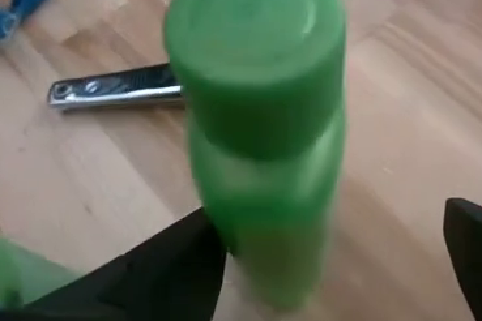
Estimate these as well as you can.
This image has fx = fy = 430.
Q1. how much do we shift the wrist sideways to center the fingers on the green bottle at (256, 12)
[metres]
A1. 0.017 left

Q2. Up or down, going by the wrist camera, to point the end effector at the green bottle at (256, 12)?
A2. up

